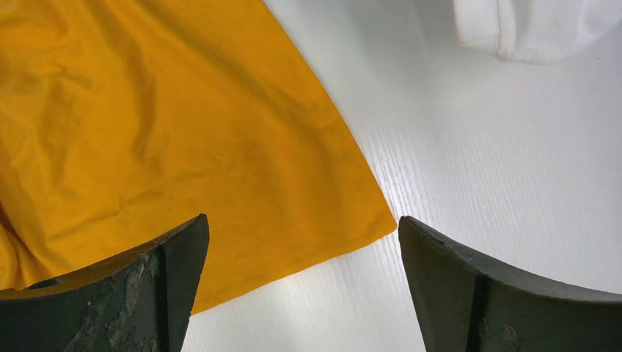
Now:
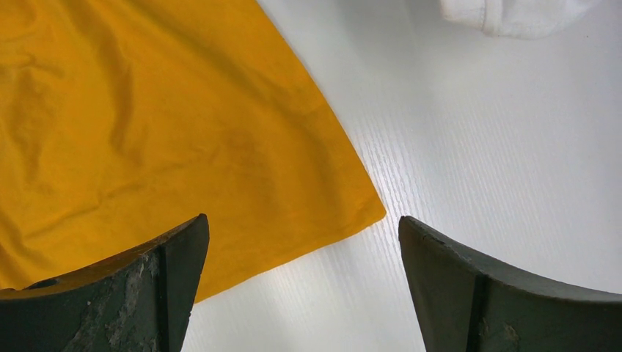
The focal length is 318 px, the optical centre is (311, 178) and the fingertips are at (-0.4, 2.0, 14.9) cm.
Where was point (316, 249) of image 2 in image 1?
[328, 260]
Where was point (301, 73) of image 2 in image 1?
[318, 89]
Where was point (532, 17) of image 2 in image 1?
[545, 44]
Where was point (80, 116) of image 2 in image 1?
[105, 124]
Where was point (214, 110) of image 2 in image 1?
[233, 122]
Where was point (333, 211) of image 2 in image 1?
[345, 223]
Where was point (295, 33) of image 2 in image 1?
[313, 50]
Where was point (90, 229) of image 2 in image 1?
[110, 233]
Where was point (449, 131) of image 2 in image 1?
[461, 148]
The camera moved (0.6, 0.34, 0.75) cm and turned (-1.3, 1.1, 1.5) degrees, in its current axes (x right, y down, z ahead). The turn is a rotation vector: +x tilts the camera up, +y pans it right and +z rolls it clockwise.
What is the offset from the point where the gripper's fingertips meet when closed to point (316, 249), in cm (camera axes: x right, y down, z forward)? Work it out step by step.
Same point in image 1: (328, 260)
Lens distortion: small
Without the rotation = (328, 260) rotated by (1.3, -1.1, -1.5) degrees = (324, 252)
Parallax in x = 324 - 316 = 8 px, too small to triangulate
Depth ≈ 25.4 cm
Right of the camera = (x - centre x) × depth / focal length = (316 - 311) × 25.4 / 318 = 0.4 cm
Down from the camera = (y - centre y) × depth / focal length = (249 - 178) × 25.4 / 318 = 5.7 cm
From the fingertips = (right, down, depth) - fingertips = (0.4, 5.7, 25.4) - (-0.4, 2.0, 14.9) = (0.8, 3.7, 10.5) cm
Between the fingers? no
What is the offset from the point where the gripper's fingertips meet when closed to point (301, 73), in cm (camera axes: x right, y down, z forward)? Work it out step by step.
Same point in image 1: (318, 89)
Lens distortion: small
Without the rotation = (318, 89) rotated by (1.3, -1.1, -1.5) degrees = (309, 81)
Parallax in x = 309 - 301 = 8 px, too small to triangulate
Depth ≈ 24.5 cm
Right of the camera = (x - centre x) × depth / focal length = (301 - 311) × 24.5 / 318 = -0.8 cm
Down from the camera = (y - centre y) × depth / focal length = (73 - 178) × 24.5 / 318 = -8.1 cm
From the fingertips = (right, down, depth) - fingertips = (-0.8, -8.1, 24.5) - (-0.4, 2.0, 14.9) = (-0.4, -10.1, 9.6) cm
Between the fingers? no
